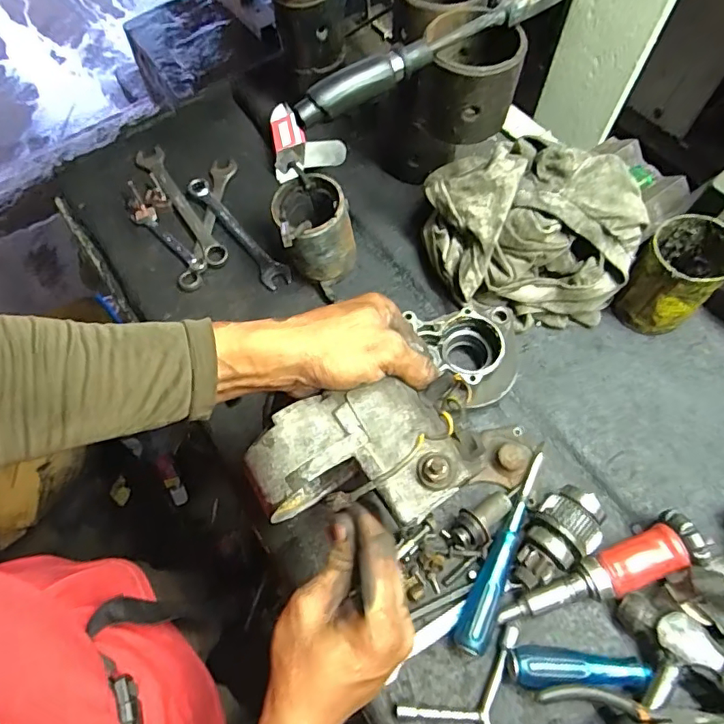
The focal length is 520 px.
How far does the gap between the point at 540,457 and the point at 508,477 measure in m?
0.037

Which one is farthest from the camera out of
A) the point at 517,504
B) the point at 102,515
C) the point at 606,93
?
the point at 102,515

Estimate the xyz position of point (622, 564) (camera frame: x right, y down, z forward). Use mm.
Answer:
(218, 170, 456)

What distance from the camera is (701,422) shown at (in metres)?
0.540

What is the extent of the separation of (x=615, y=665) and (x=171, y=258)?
62.3 cm

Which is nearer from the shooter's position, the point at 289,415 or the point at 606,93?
the point at 289,415

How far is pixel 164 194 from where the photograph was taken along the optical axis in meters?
0.680

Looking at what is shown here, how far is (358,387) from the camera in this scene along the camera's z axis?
0.358 meters

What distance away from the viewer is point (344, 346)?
0.331 metres

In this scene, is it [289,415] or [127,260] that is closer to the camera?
[289,415]

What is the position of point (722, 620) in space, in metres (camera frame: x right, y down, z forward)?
(0.294, 0.210, 0.447)

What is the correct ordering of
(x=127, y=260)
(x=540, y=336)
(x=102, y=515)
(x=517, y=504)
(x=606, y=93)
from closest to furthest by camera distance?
(x=517, y=504) < (x=540, y=336) < (x=127, y=260) < (x=606, y=93) < (x=102, y=515)

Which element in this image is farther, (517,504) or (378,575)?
(517,504)

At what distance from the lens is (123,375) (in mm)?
304

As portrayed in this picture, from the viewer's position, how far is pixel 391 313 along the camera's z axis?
1.238 feet

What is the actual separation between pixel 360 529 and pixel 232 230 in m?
0.447

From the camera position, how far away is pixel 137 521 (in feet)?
4.473

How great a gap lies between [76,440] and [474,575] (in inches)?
13.77

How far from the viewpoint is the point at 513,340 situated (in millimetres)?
567

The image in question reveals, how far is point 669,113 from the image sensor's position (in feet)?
3.262

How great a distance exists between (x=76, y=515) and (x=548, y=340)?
1296mm

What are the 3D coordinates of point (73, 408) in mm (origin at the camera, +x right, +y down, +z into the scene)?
(-165, 26, 297)

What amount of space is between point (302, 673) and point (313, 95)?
40.4cm
